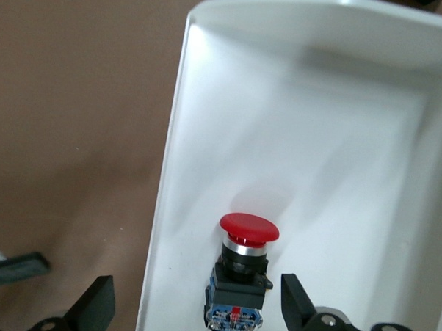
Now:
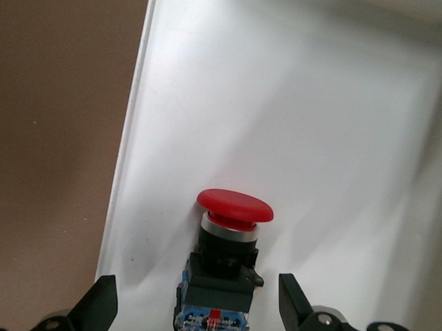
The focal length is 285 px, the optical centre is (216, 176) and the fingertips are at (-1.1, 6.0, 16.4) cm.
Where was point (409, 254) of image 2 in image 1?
[396, 261]
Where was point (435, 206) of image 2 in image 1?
[416, 222]
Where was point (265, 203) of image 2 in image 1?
[273, 224]
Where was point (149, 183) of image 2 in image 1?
[183, 211]
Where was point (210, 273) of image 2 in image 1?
[231, 279]
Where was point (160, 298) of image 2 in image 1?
[193, 298]
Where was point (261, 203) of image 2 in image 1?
[269, 225]
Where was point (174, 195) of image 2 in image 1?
[202, 218]
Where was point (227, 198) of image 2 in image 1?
[243, 223]
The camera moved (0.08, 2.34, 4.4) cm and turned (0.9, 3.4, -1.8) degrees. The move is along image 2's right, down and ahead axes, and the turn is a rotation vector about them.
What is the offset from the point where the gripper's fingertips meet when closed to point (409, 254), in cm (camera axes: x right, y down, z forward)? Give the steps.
In image 1: (396, 261)
Lens distortion: small
Without the rotation = (396, 261) rotated by (-0.9, -3.4, 1.8) degrees = (371, 268)
Disparity in x = 371 − 409 = -38 px
Pixels from centre = 371 − 216 = 155 px
Depth = (focal length × move right − pixels from centre × move ahead) / disparity = (285 × 0.08 − 155 × 4.4) / (-38) = (22.8 − 682) / (-38) = -659.2 / (-38) = 17.3 cm
Right of the camera ≈ 11.9 cm
Down from the camera ≈ 4.8 cm
Offset = (right, down, depth) − fingertips = (11.9, 4.8, 17.3) − (-1.1, 6.0, 16.4) = (13.0, -1.2, 0.9) cm
Between the fingers? no
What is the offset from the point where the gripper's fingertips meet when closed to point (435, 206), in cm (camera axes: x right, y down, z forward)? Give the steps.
In image 1: (416, 222)
Lens distortion: small
Without the rotation = (416, 222) rotated by (-0.9, -3.4, 1.8) degrees = (391, 231)
Disparity in x = 391 − 435 = -44 px
Pixels from centre = 391 − 216 = 175 px
Depth = (focal length × move right − pixels from centre × move ahead) / disparity = (285 × 0.08 − 175 × 4.4) / (-44) = (22.8 − 770) / (-44) = -747.2 / (-44) = 17.0 cm
Right of the camera = (x − centre x) × depth / focal length = (435 − 216) × 17.0 / 285 = 13.1 cm
Down from the camera = (y − centre y) × depth / focal length = (206 − 176) × 17.0 / 285 = 1.8 cm
Offset = (right, down, depth) − fingertips = (13.1, 1.8, 17.0) − (-1.1, 6.0, 16.4) = (14.2, -4.2, 0.6) cm
Between the fingers? no
